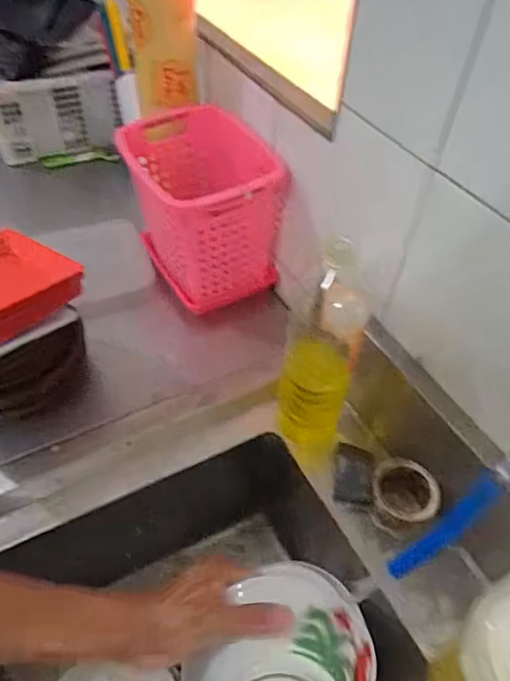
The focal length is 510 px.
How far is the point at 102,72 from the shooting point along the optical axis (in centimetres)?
101.1

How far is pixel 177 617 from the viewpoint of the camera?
15.34 inches

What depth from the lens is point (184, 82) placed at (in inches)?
31.15

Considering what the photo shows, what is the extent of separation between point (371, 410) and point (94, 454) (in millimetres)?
376

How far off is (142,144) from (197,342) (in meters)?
0.331

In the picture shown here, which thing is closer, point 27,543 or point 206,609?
point 206,609

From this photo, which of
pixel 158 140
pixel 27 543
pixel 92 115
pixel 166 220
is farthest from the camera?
pixel 92 115

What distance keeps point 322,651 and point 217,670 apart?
90mm

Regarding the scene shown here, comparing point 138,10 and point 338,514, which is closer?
point 338,514

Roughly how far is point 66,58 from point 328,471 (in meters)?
1.026

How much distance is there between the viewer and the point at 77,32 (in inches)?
42.55

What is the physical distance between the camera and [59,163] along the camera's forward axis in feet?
3.638

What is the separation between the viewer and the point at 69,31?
1.113 m

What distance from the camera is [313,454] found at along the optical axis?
0.661 meters

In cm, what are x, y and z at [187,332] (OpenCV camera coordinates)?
(-11.6, -1.4, 86.4)

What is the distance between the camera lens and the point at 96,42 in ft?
3.412

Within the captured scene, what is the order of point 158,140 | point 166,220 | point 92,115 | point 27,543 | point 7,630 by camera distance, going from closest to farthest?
point 7,630 < point 27,543 < point 166,220 < point 158,140 < point 92,115

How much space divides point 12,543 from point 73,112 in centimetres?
83.2

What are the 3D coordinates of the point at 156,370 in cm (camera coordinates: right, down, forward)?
(-16.7, 5.1, 86.4)

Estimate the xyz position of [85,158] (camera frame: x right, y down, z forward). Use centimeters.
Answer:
(-36.9, -39.5, 110.1)

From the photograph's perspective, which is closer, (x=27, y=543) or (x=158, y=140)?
(x=27, y=543)

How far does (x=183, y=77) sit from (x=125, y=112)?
333 millimetres

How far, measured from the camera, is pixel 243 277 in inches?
32.07
